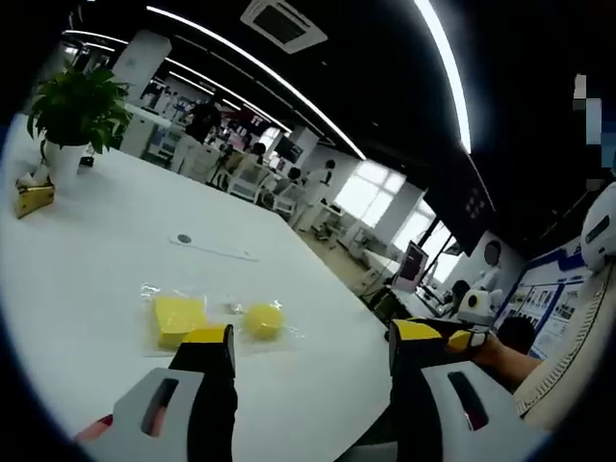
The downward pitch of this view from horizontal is 12°.
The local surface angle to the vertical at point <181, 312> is 89°.
